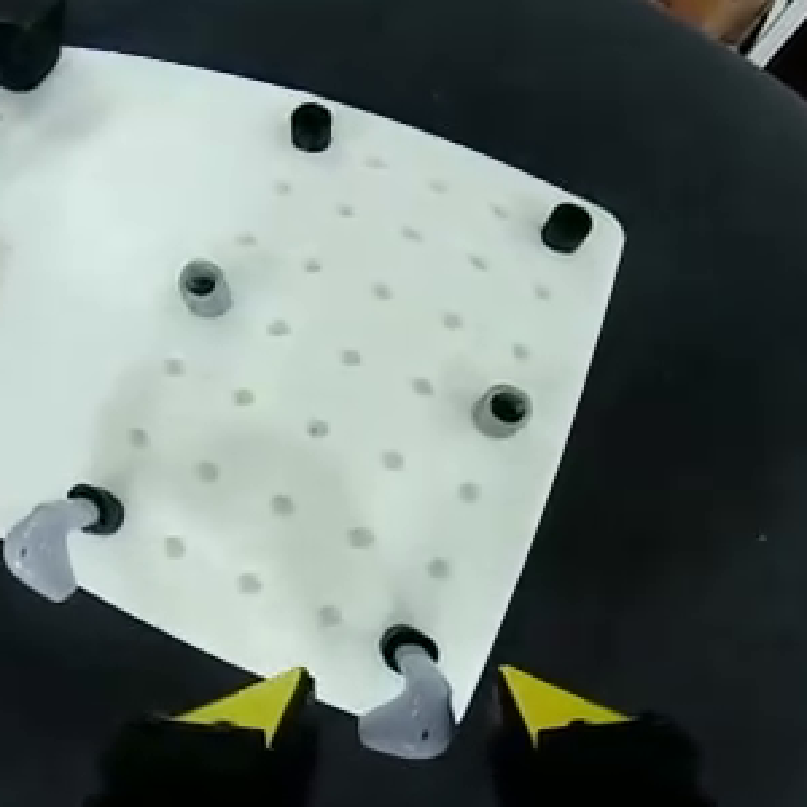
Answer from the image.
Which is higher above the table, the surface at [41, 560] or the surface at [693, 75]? the surface at [41, 560]
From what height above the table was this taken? about 13.9 cm
